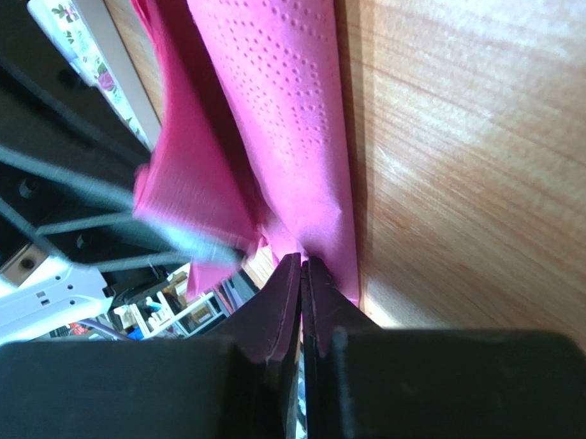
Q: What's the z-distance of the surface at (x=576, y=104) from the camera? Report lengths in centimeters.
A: 4.4 centimeters, roughly.
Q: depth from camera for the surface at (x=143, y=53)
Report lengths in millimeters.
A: Around 231 millimeters.
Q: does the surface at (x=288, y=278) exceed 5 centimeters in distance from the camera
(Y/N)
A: Y
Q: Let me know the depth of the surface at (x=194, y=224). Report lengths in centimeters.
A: Its depth is about 12.6 centimeters.
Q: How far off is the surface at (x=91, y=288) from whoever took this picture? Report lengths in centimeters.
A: Depth: 48.9 centimeters.
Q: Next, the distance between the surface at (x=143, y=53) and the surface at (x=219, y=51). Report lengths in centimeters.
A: roughly 16.4 centimeters
